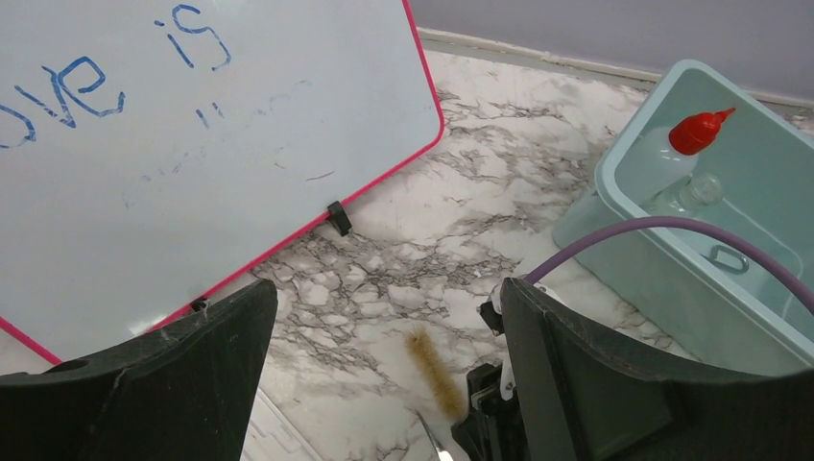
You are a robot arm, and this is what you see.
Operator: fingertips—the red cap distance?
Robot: Approximately 38.8 centimeters
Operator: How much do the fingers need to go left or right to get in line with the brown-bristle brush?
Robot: Right 4.7 centimeters
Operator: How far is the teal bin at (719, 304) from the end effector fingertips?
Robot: Approximately 34.7 centimeters
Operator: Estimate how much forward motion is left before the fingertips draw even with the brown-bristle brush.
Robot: Approximately 5.5 centimeters
